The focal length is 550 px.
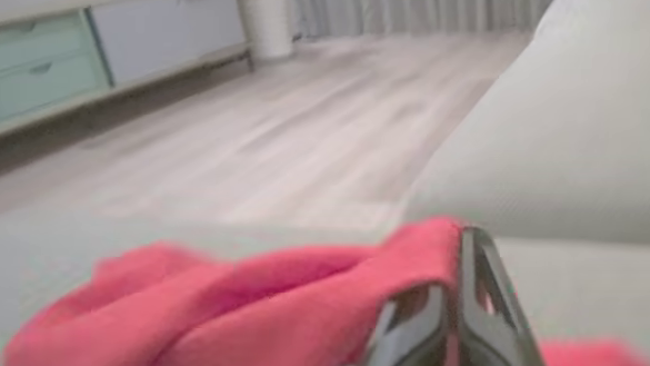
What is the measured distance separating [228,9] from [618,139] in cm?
271.0

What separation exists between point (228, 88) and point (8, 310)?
254.3cm

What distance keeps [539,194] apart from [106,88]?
7.246 feet

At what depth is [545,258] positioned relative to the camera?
1.149 feet

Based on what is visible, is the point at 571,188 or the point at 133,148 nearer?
the point at 571,188

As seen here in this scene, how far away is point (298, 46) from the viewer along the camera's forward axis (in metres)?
3.826

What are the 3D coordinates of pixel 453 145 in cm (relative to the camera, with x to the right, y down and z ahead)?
(16.0, -4.8, 67.4)

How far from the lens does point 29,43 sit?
7.094 ft

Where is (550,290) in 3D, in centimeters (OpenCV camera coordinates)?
(13.4, 6.5, 31.0)

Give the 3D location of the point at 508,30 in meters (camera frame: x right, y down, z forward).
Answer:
(1.152, -0.974, 3.364)

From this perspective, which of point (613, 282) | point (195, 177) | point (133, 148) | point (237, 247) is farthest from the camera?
point (133, 148)

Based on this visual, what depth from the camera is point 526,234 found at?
1.696ft

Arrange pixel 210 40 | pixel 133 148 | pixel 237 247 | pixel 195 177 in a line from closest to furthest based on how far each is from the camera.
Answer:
pixel 237 247, pixel 195 177, pixel 133 148, pixel 210 40

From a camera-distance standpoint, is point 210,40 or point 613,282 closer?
point 613,282

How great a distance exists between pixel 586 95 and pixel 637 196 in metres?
0.259

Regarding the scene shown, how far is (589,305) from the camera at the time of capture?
11.37 inches

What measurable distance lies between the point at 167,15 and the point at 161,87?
1.768 ft

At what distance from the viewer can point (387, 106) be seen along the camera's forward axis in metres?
2.145

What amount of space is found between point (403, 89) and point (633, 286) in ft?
7.006

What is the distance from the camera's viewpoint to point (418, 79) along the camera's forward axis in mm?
2495

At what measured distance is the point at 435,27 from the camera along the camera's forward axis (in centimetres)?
368.4

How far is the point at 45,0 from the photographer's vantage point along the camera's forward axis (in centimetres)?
259.4
